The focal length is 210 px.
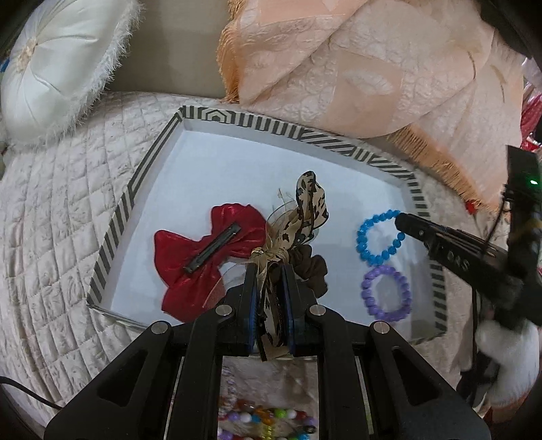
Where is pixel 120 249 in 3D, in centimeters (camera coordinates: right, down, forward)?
(-12.0, 2.3, 13.9)

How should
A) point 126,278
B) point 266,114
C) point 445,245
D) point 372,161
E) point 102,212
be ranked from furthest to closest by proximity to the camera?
point 266,114 > point 372,161 > point 102,212 > point 126,278 > point 445,245

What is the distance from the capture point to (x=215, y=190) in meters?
0.198

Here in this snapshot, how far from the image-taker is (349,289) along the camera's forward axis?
180 millimetres

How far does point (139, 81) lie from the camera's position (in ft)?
0.925

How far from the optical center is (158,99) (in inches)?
11.10

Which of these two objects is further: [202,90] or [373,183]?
[202,90]

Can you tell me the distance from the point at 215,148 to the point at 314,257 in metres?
0.164

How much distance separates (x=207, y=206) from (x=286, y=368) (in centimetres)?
15.8

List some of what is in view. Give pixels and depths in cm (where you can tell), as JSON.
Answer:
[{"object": "leopard-print hair bow", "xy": [307, 210], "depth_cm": 15.3}, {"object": "round white cushion", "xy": [58, 71]}, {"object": "peach fringed blanket", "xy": [356, 68], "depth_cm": 21.9}, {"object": "brown scrunchie", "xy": [313, 267], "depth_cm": 14.3}, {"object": "red satin bow clip", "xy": [200, 261], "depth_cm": 14.2}, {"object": "purple bead bracelet", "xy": [386, 294]}]

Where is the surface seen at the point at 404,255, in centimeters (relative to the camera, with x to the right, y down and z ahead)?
(16.9, 4.1, 21.7)

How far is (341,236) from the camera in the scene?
206 mm

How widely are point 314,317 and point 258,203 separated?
0.473 ft

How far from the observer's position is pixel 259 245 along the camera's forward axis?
0.166 meters

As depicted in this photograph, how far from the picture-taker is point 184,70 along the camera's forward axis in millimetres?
276

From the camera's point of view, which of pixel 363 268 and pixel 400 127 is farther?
pixel 400 127

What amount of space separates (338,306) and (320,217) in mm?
84

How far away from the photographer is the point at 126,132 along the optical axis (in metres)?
0.219
